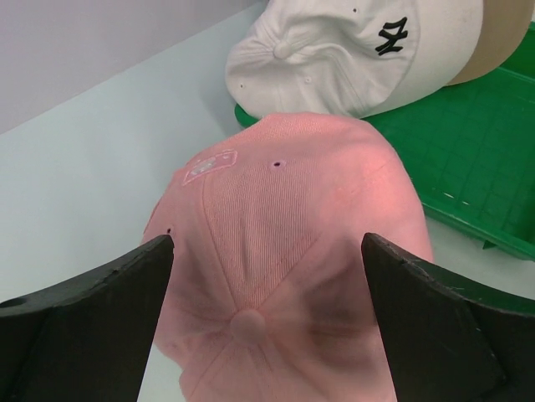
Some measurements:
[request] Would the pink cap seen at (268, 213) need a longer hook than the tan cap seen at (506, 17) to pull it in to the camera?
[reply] No.
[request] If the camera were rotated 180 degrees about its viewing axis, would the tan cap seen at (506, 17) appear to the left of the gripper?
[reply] Yes.
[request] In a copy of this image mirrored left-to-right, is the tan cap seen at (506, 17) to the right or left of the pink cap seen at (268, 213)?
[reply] Left.
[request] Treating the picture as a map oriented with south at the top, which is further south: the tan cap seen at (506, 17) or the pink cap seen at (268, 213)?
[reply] The tan cap.
